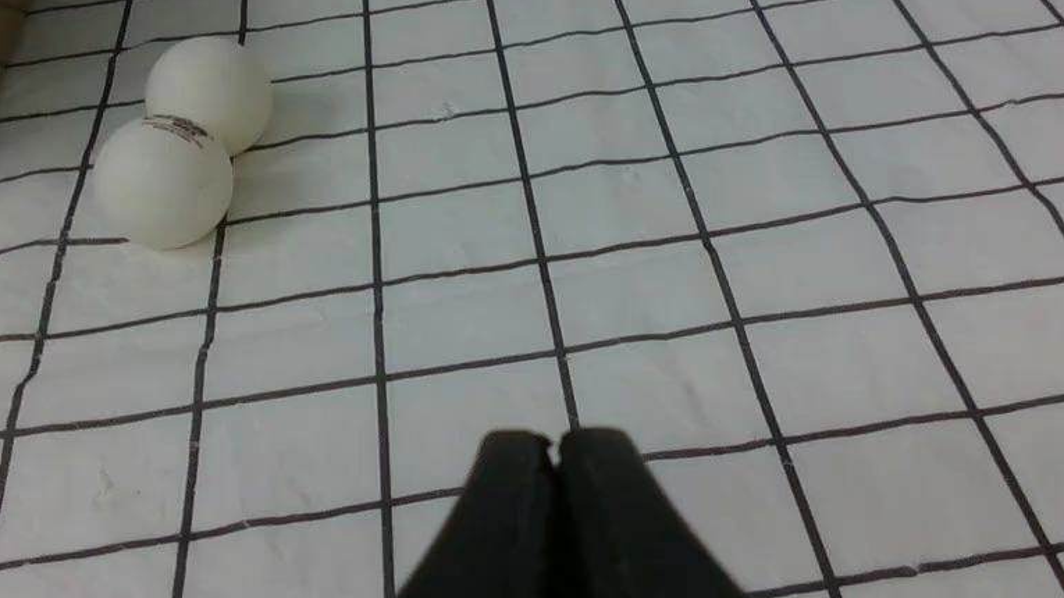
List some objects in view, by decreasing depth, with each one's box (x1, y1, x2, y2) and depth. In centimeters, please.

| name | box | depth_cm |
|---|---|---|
| white ball | [145, 38, 273, 157] | 39.9 |
| white ball | [89, 114, 234, 250] | 36.4 |

